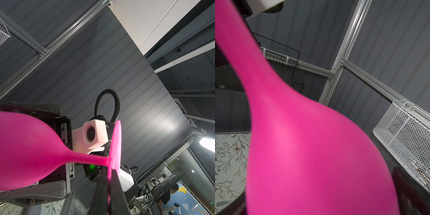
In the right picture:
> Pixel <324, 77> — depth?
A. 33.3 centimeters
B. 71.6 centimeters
B
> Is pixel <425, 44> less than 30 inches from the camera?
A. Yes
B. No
A
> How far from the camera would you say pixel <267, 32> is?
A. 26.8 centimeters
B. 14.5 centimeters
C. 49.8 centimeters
C
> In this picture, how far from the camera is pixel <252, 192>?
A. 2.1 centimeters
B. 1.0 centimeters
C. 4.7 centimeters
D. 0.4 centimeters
C
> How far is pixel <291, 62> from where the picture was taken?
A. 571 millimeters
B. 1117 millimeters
A
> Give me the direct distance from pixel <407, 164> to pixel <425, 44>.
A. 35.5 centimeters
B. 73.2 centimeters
A
